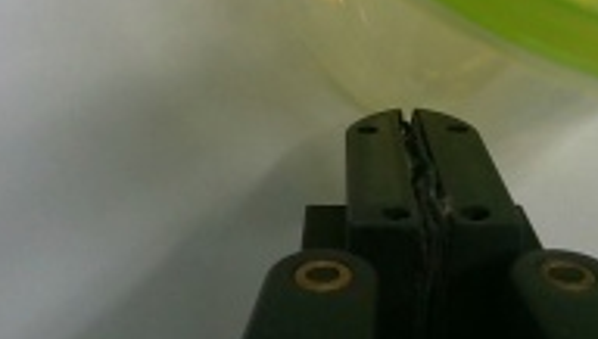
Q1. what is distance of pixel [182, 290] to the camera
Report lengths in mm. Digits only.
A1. 115

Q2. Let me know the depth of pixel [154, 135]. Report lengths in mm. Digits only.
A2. 123

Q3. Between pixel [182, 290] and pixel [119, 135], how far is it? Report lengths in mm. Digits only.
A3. 30

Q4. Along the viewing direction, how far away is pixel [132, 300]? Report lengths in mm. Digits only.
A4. 114

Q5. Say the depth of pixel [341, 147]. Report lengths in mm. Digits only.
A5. 125

